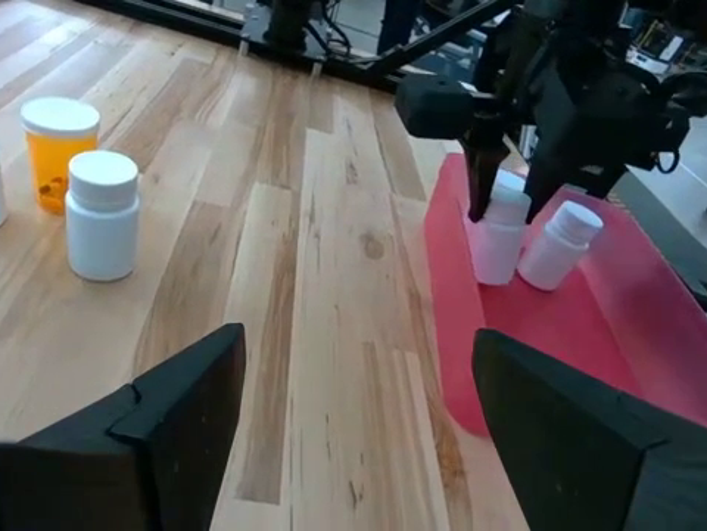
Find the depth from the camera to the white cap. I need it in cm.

Roughly 29.9 centimeters

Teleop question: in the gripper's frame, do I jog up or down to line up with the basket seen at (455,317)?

Down

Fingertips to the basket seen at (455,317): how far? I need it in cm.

Roughly 21.4 centimeters

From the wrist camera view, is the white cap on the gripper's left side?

Yes

